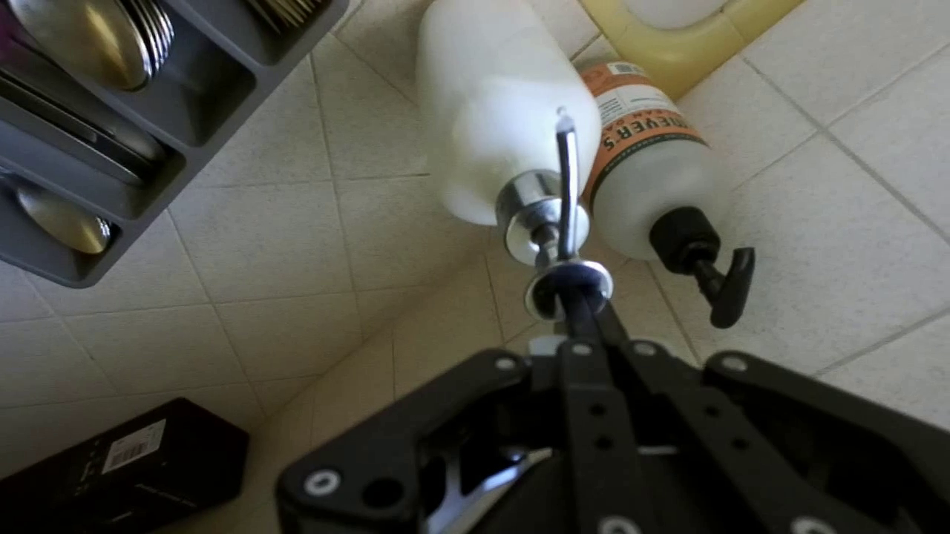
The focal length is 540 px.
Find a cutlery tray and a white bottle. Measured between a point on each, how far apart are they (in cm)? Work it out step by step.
Cutlery tray: pixel (246, 47), depth ~ 25.6 cm
White bottle: pixel (499, 80), depth ~ 19.9 cm
Offset across the image ~ 12.2 cm
Depth offset = 25.6 - 19.9 = 5.7 cm
Straight-line distance = sqrt(offset across the image**2 + depth offset**2) = sqrt(12.2**2 + 5.7**2) = 13.5 cm
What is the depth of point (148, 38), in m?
0.242
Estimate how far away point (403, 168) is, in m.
0.360
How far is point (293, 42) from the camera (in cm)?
25.4
